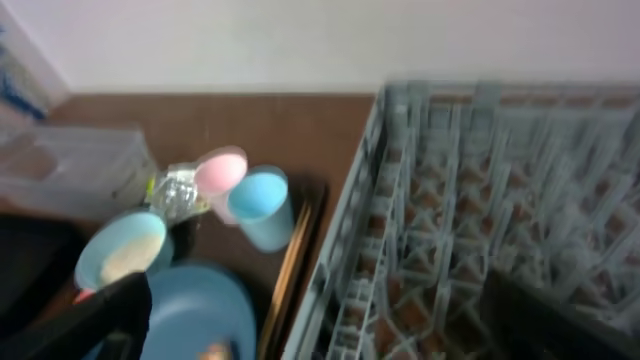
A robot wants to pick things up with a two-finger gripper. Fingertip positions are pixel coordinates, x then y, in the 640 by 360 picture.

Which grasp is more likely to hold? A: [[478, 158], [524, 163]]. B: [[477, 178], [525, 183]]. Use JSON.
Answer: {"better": "B", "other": "misses"}

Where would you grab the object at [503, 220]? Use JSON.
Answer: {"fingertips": [[476, 209], [524, 222]]}

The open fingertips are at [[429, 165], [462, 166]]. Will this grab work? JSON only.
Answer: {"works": false, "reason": "slips"}

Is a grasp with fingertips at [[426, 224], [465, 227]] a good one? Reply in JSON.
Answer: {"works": true}

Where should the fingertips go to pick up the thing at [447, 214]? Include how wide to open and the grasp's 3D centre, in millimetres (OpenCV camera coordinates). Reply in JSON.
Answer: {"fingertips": [[433, 219], [461, 222]], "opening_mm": 32, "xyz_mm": [158, 52, 394]}

